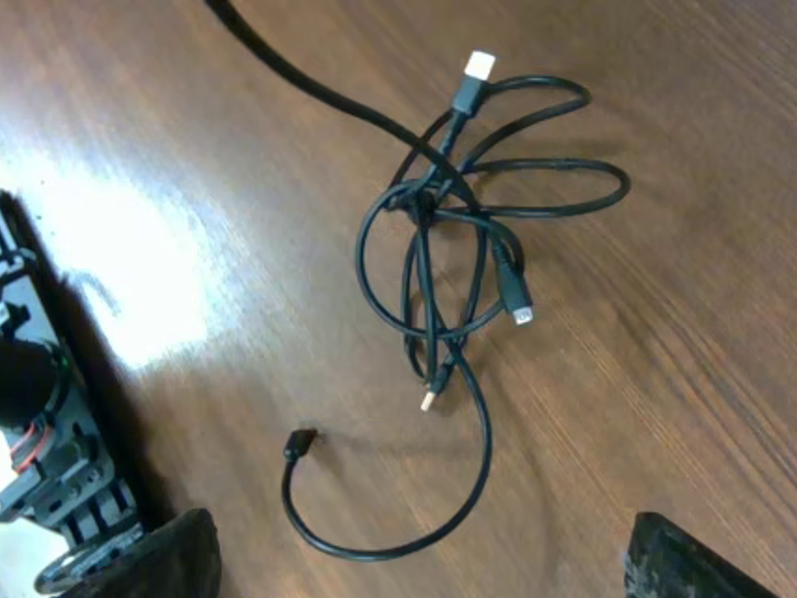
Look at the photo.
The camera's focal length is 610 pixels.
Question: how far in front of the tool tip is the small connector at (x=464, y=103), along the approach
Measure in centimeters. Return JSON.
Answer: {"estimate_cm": 36}

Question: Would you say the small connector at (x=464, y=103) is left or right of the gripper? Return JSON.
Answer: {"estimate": "right"}

